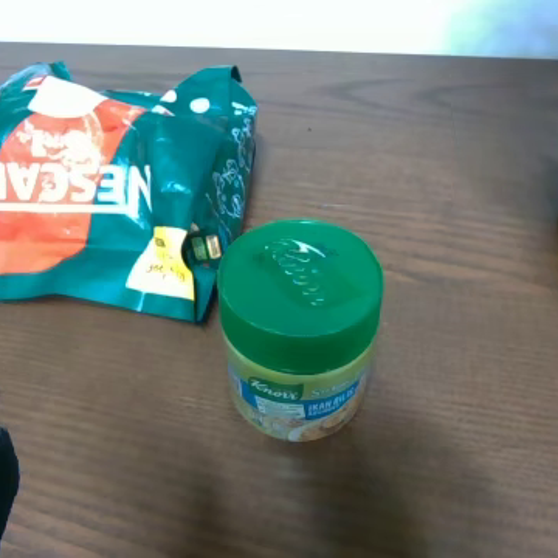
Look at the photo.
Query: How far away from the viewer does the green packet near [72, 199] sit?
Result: Maybe 29.1 centimetres.
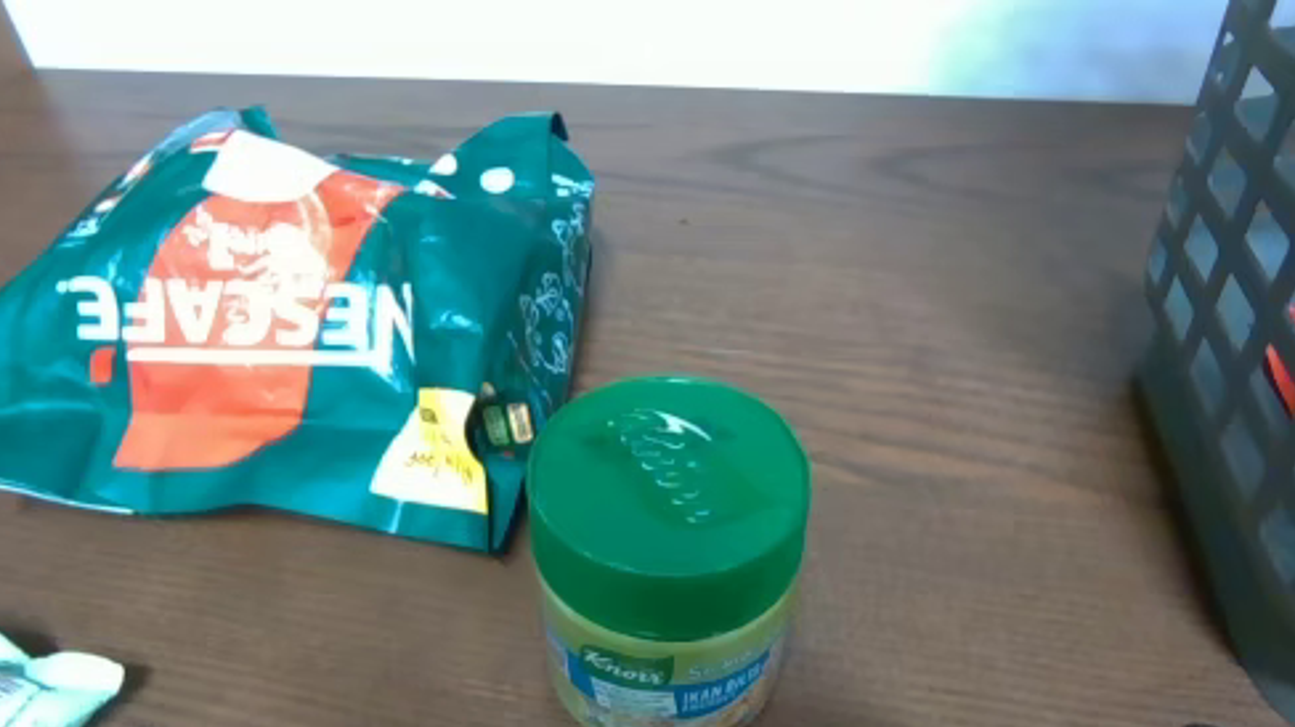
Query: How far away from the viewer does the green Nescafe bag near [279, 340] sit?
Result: Maybe 29.1 centimetres.
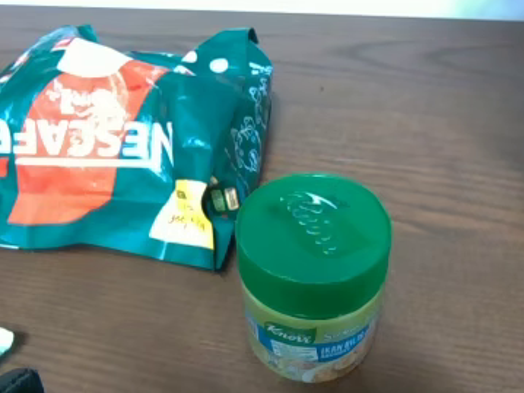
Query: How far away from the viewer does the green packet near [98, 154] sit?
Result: Maybe 29.1 centimetres.
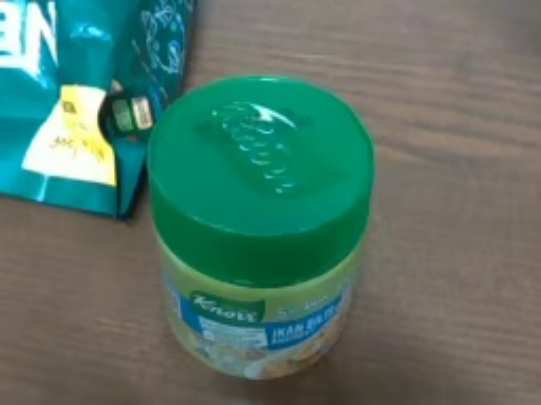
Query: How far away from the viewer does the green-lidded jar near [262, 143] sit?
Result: Maybe 20.0 centimetres.
